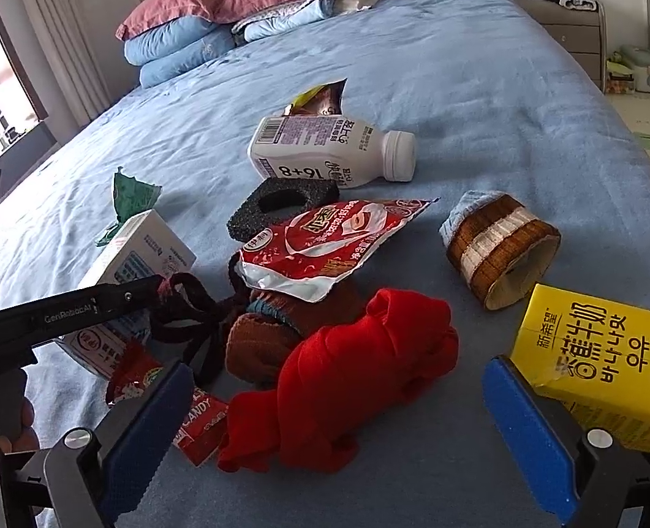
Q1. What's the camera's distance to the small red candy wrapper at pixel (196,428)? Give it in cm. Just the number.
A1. 15.2

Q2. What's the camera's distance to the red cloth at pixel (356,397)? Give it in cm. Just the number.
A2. 13.0

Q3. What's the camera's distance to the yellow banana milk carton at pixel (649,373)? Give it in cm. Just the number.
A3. 9.0

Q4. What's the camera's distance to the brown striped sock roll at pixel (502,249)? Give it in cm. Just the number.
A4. 16.1

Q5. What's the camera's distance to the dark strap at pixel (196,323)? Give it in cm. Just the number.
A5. 20.6

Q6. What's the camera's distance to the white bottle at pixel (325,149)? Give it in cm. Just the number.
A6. 27.4

